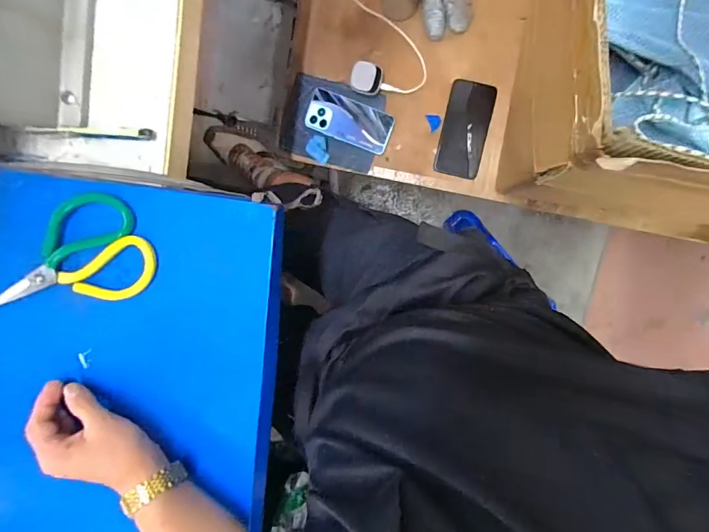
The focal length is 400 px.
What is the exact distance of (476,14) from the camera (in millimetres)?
725

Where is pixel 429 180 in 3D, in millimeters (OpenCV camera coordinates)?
(156, -174, 806)

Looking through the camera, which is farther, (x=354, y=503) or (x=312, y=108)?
(x=312, y=108)

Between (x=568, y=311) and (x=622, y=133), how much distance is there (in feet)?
3.35

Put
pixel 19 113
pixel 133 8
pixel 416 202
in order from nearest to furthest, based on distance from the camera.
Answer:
pixel 19 113 → pixel 133 8 → pixel 416 202

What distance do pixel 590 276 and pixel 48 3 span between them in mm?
1243

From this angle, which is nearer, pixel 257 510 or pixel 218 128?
pixel 257 510

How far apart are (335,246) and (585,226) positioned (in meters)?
0.88

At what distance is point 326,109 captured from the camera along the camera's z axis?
803 mm

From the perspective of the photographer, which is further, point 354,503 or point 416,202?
point 416,202

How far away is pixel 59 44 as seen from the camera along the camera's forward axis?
0.42 meters

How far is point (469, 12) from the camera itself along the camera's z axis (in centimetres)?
72.8

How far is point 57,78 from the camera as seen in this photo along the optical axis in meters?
0.43

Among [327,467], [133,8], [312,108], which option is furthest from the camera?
[312,108]

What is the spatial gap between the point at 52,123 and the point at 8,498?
60.1cm

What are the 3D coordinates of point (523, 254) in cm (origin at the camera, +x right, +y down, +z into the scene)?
(52.0, -3.6, 117.7)

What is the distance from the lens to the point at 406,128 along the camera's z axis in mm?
784

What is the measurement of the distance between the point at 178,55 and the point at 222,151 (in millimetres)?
665

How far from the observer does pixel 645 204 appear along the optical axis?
2.125 feet

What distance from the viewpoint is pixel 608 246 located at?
42.48 inches

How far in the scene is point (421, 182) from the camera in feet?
2.65

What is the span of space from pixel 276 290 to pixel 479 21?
63.6cm

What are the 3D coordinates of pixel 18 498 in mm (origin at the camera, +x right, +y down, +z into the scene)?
(-514, 360, 691)
